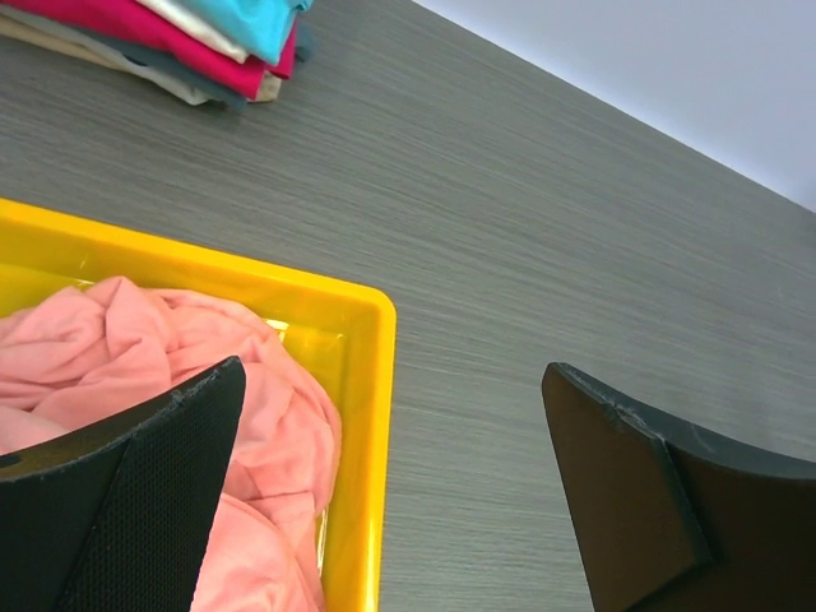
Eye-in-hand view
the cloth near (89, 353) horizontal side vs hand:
left
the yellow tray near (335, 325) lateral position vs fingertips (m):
0.049 to the left
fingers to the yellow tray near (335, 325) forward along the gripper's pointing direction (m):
0.145
